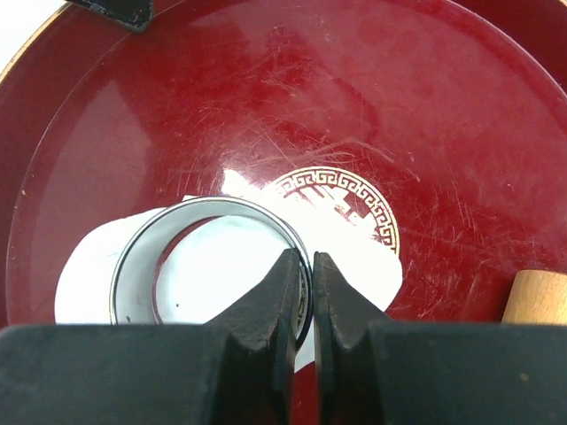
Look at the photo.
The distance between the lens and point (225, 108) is 18.5 centimeters.
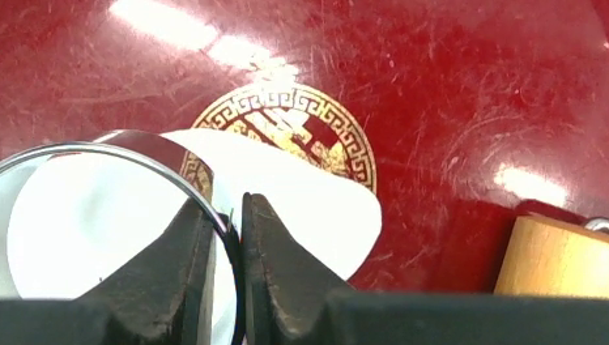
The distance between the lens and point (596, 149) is 22.1 centimeters.
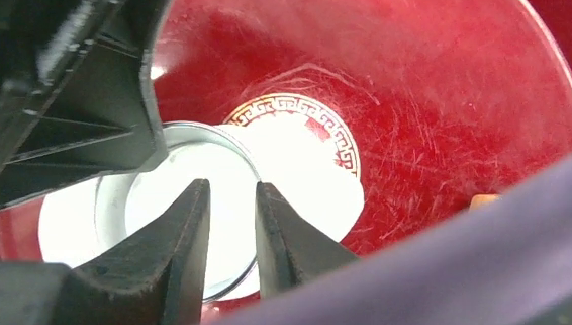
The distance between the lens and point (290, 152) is 21.0 centimeters.
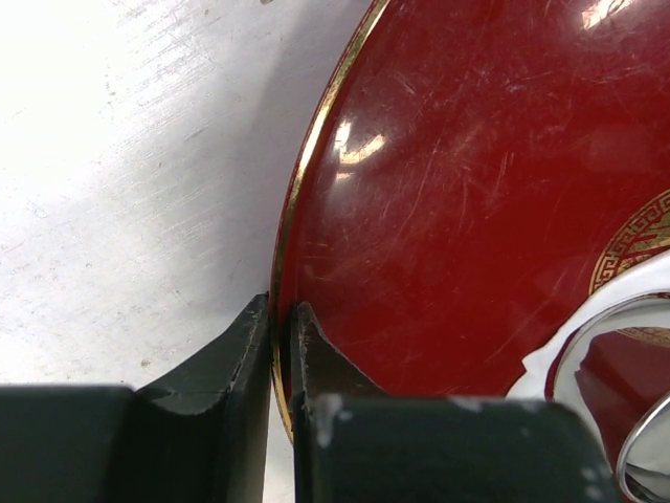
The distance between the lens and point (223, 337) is 10.4 centimeters.
